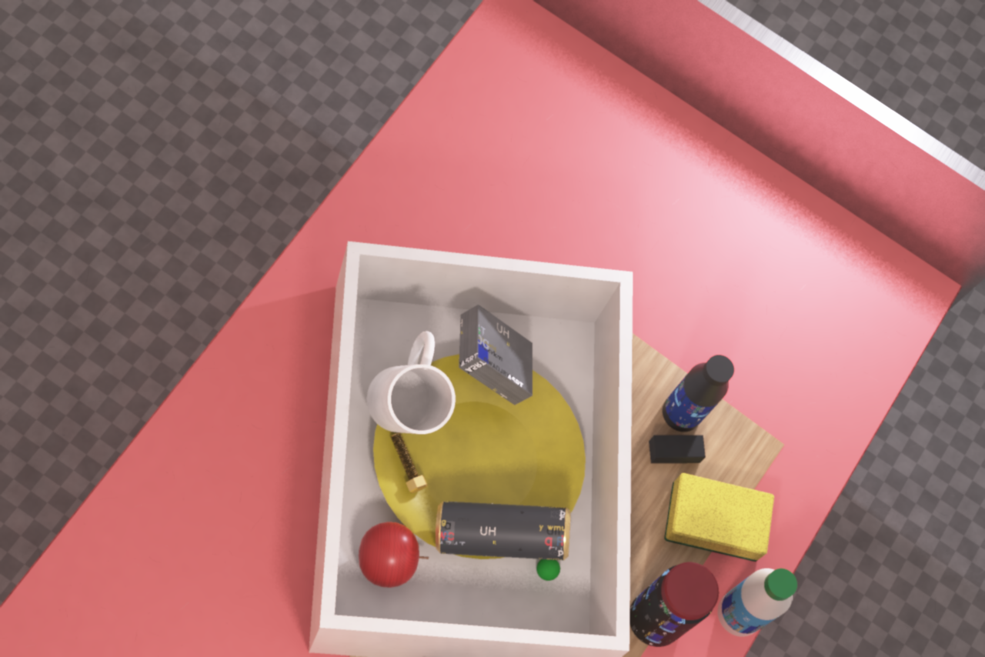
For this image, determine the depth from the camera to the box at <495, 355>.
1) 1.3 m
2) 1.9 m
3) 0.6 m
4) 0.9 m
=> 2
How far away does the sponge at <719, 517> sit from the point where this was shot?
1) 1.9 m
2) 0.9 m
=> 1
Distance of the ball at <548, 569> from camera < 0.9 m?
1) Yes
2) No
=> 2
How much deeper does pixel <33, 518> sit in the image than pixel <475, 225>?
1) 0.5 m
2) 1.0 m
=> 1
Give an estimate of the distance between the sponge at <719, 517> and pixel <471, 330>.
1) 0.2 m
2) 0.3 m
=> 2
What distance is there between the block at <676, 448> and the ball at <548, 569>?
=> 0.2 m
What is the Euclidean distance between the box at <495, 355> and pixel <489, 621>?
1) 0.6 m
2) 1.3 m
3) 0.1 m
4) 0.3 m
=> 4
